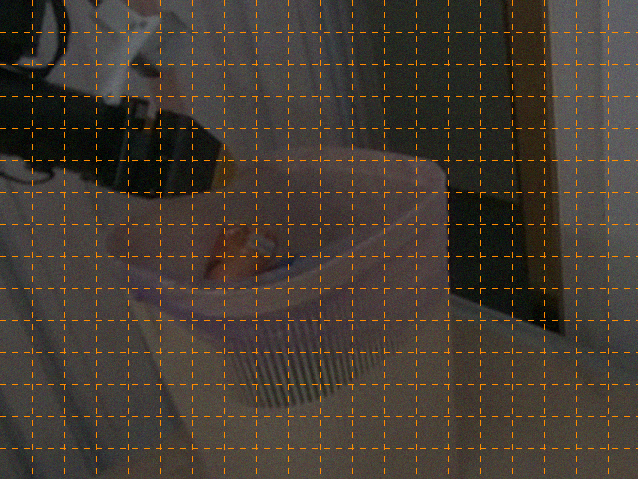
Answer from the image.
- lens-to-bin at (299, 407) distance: 55.1 cm
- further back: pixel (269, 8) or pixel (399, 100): Pixel (399, 100)
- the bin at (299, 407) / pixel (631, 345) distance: 52.6 cm
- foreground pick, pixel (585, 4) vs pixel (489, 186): Pixel (585, 4)
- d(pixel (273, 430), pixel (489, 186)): 250.3 cm
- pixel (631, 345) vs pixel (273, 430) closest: Pixel (273, 430)
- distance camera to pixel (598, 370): 81.3 cm
